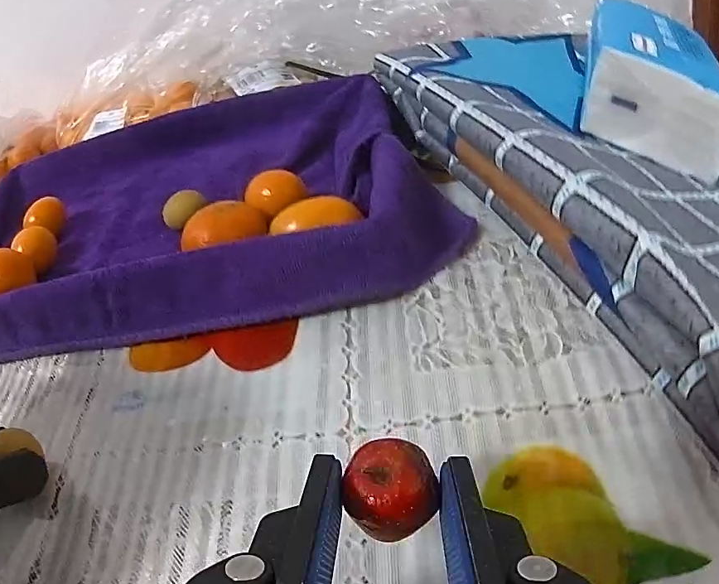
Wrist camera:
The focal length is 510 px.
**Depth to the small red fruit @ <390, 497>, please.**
0.106 meters.

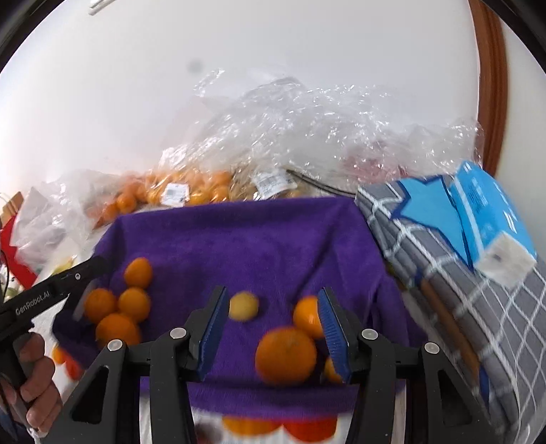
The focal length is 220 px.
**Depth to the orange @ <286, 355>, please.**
0.118 meters.

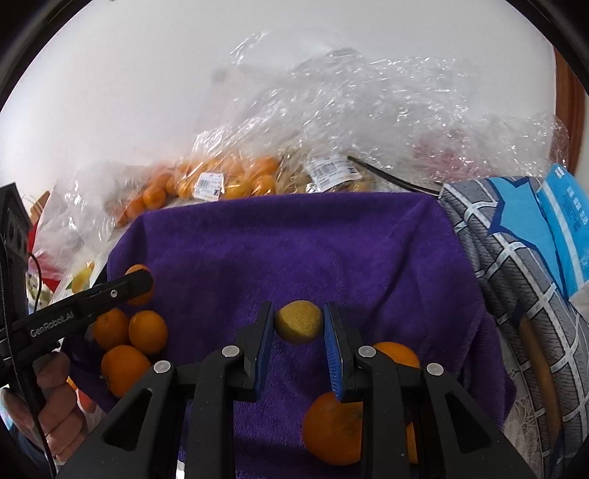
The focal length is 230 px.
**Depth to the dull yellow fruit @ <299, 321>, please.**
0.109 meters.

